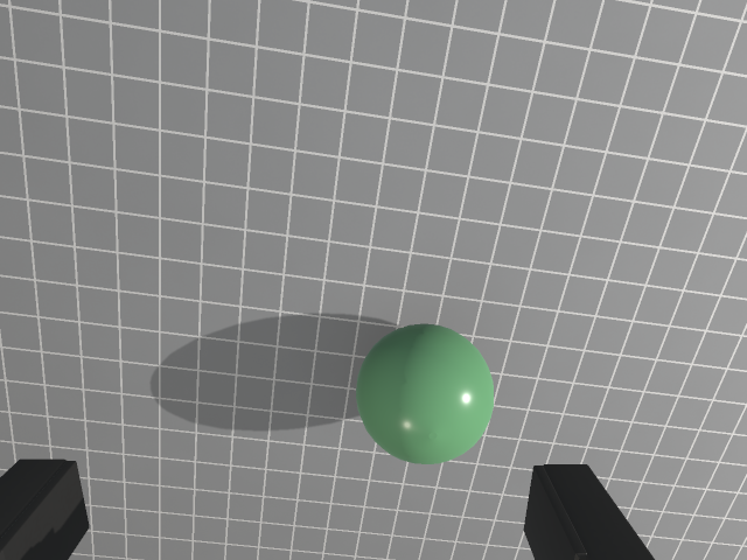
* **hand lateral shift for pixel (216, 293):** 5.4cm to the left.
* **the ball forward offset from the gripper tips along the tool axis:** 7.3cm.
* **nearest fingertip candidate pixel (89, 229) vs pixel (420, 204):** Pixel (420, 204).
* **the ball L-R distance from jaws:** 3.3cm to the right.
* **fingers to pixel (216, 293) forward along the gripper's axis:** 12.5cm.
